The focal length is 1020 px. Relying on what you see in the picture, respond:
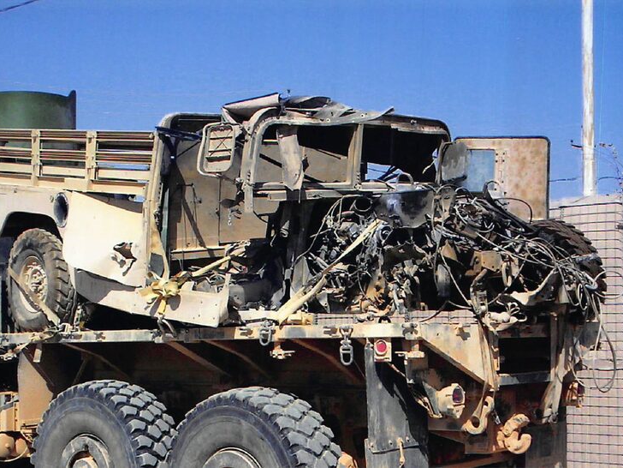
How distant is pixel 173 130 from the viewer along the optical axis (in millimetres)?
8111

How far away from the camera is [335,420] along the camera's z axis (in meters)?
7.35

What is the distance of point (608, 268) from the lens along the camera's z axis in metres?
8.97

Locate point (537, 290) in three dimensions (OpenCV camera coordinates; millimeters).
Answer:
(1434, 355, 6492)

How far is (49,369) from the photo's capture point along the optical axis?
354 inches

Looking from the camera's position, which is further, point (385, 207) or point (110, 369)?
point (110, 369)

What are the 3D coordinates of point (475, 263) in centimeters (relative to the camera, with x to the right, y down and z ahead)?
(106, 19, 664)

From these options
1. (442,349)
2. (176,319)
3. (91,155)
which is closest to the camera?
(442,349)

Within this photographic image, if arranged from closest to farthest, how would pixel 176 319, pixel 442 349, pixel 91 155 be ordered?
pixel 442 349, pixel 176 319, pixel 91 155

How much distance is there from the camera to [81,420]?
7992 mm

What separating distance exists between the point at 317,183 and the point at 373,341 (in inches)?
67.0

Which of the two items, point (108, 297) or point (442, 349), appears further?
point (108, 297)

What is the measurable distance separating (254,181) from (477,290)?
188 cm

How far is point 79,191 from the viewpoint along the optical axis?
28.3 ft

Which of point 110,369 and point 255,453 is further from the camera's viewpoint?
point 110,369

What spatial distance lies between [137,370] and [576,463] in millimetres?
3999

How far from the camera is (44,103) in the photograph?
10.5 m

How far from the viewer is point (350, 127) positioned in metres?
7.72

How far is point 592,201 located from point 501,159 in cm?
138

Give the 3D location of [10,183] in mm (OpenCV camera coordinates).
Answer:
(-2766, -468, 9354)

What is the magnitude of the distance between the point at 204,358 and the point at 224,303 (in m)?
0.87

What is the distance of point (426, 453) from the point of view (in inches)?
261

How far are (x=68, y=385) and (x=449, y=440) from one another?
3.70 m
